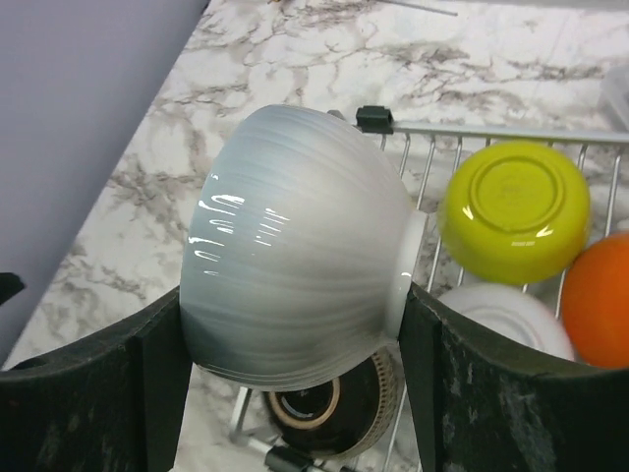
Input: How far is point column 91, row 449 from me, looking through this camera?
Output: The range from the camera to point column 91, row 449 is 7.2 cm.
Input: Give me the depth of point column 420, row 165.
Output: Along the camera's viewing axis, point column 420, row 165 is 40.3 cm out.
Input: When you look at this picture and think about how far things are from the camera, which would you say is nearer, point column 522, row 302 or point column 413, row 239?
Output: Looking at point column 522, row 302 and point column 413, row 239, what sits nearer the lens is point column 413, row 239.
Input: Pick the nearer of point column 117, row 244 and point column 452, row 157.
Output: In this photo, of point column 117, row 244 and point column 452, row 157, the one closer to the camera is point column 452, row 157.
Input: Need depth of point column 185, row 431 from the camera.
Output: Along the camera's viewing axis, point column 185, row 431 is 41.4 cm out.
